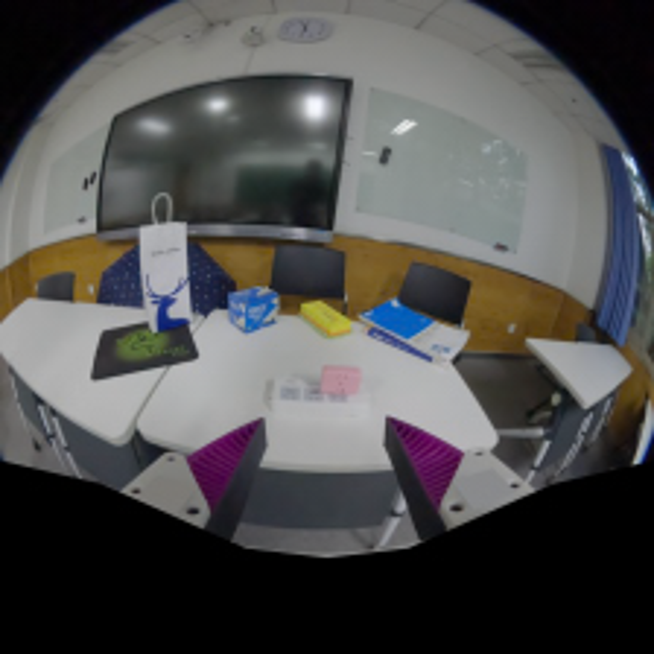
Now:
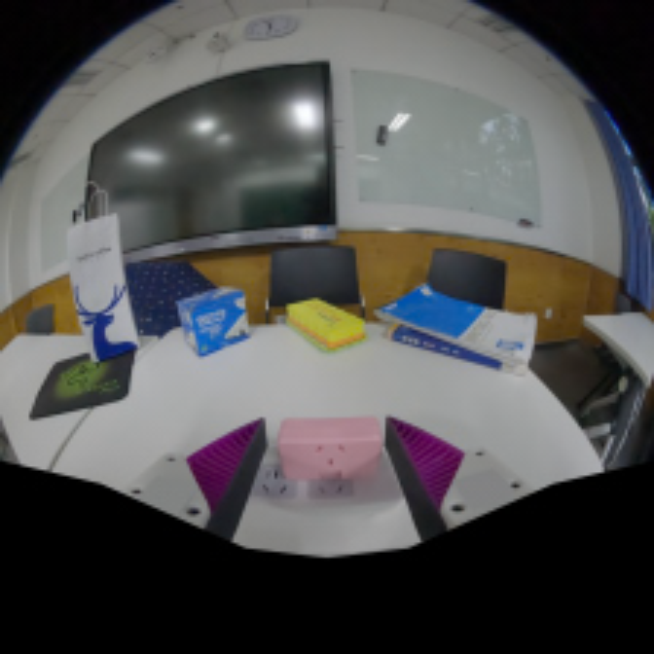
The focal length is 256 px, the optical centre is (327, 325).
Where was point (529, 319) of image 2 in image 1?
[464, 334]
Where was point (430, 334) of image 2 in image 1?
[391, 334]
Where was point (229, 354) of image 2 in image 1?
[264, 334]
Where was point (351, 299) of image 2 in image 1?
[337, 294]
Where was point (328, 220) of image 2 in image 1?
[326, 225]
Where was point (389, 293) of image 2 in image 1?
[368, 291]
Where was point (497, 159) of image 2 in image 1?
[486, 188]
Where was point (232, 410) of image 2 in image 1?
[277, 367]
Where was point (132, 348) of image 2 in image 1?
[186, 323]
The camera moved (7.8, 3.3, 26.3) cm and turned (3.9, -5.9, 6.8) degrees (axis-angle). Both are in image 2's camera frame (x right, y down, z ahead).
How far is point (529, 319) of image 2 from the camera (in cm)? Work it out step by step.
Same point in image 1: (464, 334)
Lens distortion: too large to triangulate
Depth ~ 41.9 cm
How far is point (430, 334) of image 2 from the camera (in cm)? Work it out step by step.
Same point in image 1: (391, 334)
Lens distortion: too large to triangulate
Depth ~ 42.0 cm
